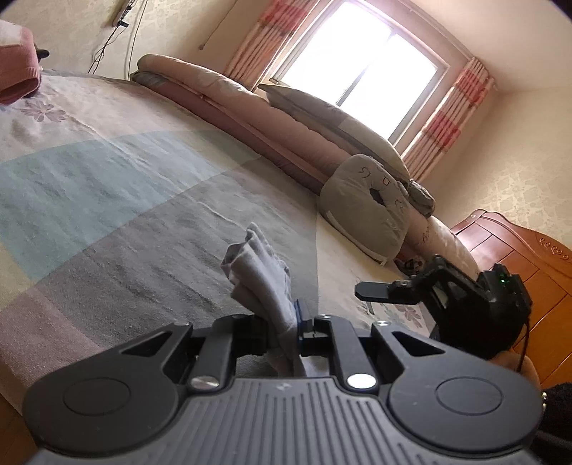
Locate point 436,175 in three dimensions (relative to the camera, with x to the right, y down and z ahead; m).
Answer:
(1.597, -0.682, 2.396)

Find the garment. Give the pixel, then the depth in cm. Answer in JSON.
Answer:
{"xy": [257, 272], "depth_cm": 10.5}

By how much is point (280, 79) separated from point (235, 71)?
462mm

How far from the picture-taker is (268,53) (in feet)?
6.676

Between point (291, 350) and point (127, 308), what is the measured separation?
5.44 inches

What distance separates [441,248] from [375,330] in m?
1.064

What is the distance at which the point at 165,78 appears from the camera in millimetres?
845

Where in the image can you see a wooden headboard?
[518, 258]

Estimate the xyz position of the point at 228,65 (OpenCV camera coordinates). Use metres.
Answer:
(-0.533, -1.712, 2.163)

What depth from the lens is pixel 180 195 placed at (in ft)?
1.155

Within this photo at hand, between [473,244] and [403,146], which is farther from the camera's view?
[403,146]

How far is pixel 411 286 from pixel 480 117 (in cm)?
309.6

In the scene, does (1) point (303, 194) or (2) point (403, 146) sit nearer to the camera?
(1) point (303, 194)

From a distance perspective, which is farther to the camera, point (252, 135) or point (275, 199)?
point (252, 135)

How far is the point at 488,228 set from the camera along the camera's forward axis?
1454 mm

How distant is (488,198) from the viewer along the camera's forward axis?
1.676 meters

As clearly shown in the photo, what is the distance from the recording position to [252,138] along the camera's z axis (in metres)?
0.890

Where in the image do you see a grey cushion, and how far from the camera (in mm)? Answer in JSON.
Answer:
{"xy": [365, 211], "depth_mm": 729}

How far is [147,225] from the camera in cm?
26.0

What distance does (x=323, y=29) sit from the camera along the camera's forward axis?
2.104 meters
